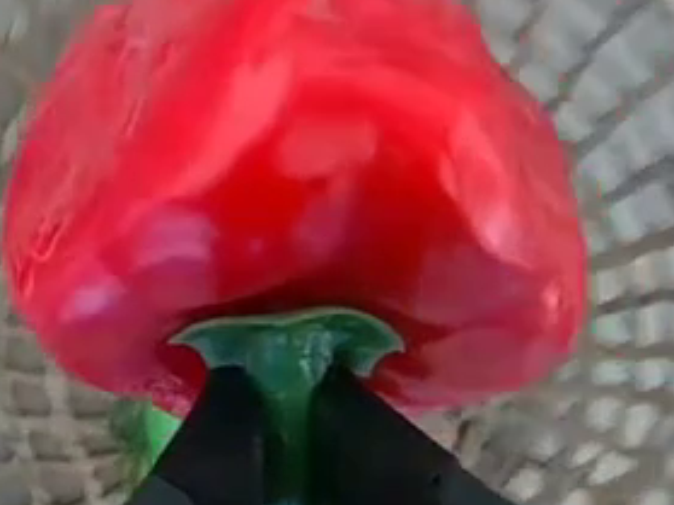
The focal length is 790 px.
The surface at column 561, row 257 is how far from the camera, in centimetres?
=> 9.7 centimetres
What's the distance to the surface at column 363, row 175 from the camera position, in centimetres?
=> 8.1 centimetres
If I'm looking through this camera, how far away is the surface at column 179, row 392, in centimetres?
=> 10.6 centimetres
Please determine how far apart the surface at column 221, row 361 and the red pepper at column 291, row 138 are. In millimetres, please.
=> 33 millimetres
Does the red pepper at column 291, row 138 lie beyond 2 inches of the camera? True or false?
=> true
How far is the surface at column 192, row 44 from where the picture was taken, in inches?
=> 3.5 inches
